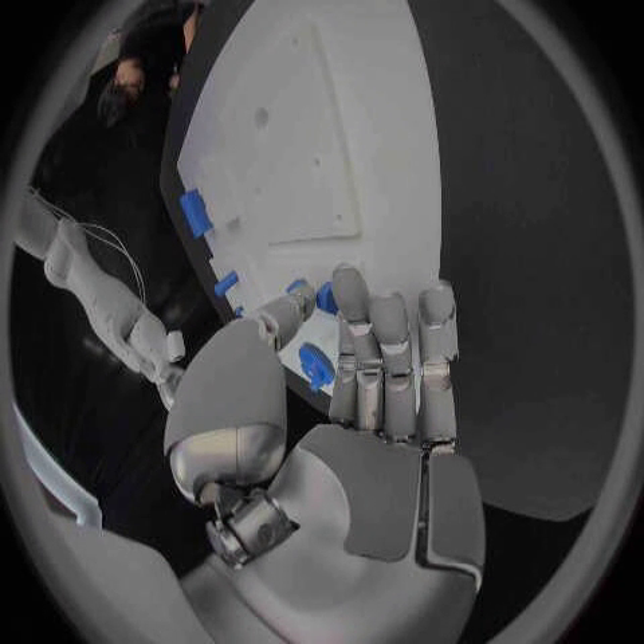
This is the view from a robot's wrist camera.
Check whether the distance from the camera to point column 400, row 140 exceeds 5.1 cm. (yes/no) yes
For point column 340, row 419 and point column 364, row 156, whose distance to the camera is larger? point column 340, row 419
which is deeper point column 440, row 204 or point column 295, row 213 point column 295, row 213
Work out how far point column 383, row 164 is from the camera's viewpoint. Give it in centimetres. approximately 8.2 cm
Let me know the depth of point column 413, row 212. Give it in centimetres. approximately 8.7 cm
